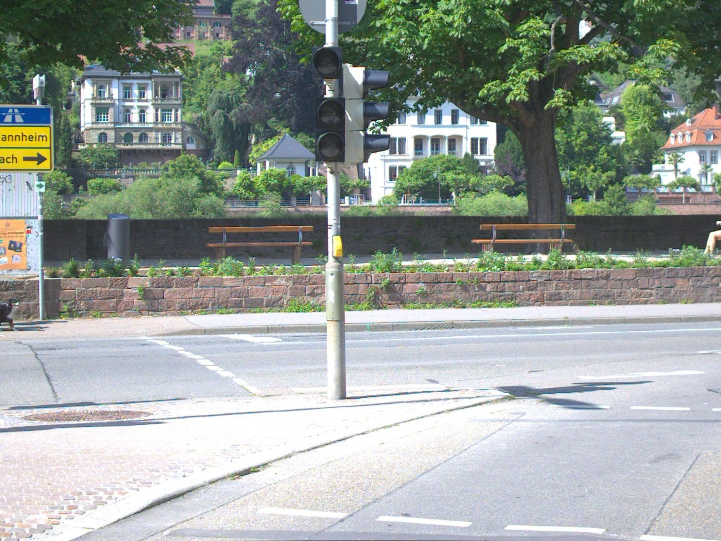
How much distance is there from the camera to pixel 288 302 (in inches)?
1062

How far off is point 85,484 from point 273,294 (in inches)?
701

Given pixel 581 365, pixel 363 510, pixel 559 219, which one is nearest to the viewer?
pixel 363 510

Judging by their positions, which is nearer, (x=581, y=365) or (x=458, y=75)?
(x=581, y=365)

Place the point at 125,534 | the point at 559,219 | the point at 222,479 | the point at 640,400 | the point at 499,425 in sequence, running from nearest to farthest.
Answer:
the point at 125,534 < the point at 222,479 < the point at 499,425 < the point at 640,400 < the point at 559,219

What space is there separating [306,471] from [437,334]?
1250 cm

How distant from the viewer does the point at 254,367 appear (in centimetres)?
1778

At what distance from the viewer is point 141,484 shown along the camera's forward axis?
9.30 m

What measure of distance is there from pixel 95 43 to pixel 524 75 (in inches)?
373

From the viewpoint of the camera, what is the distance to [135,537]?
806cm

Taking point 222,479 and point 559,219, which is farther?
point 559,219

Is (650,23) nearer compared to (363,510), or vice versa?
(363,510)

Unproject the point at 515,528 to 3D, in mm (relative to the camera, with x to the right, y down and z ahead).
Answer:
(843, 1390, 8386)

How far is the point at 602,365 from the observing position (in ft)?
57.3

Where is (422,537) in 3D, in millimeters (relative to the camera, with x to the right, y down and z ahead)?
(322, 1380, 8047)

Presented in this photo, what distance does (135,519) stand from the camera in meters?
8.41

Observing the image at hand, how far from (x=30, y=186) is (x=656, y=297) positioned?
38.1 ft

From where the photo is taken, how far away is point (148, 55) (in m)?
29.3

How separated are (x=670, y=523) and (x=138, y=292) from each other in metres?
18.6

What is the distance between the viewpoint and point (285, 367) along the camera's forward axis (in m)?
17.6

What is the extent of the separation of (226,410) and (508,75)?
21.2 metres

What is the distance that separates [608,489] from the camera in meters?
9.56

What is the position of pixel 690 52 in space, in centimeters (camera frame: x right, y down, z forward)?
(697, -456, 3261)
